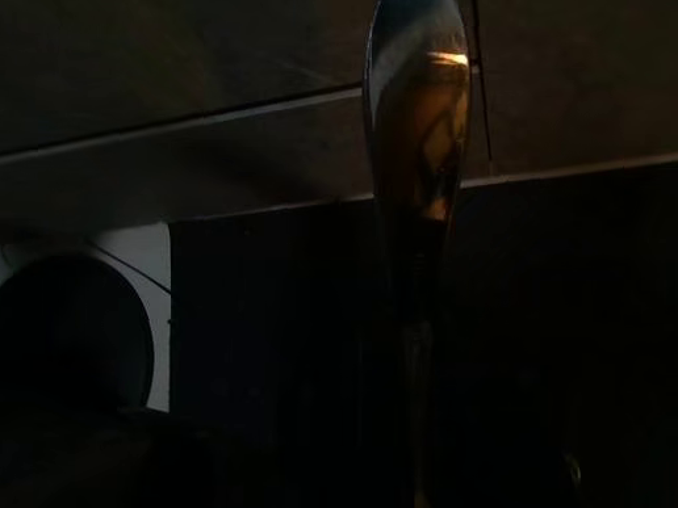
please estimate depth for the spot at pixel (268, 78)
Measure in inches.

13.8 inches.

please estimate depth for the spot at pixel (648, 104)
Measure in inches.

16.0 inches.

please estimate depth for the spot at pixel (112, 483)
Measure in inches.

12.9 inches.

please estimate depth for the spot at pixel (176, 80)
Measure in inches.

13.9 inches.

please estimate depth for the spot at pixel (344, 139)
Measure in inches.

18.1 inches.

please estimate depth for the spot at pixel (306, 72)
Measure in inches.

13.7 inches.

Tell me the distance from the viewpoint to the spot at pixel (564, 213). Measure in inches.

22.7 inches.

